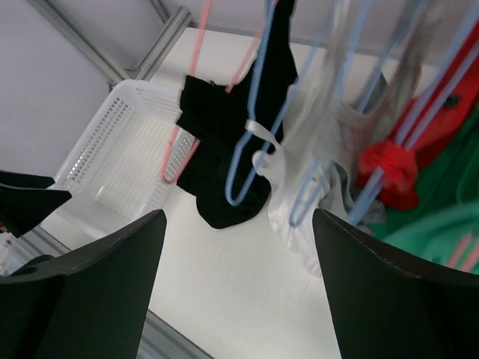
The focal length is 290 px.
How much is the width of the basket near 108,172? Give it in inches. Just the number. 13.9
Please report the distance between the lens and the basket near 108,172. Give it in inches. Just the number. 29.2
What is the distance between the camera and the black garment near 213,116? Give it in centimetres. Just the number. 32.7
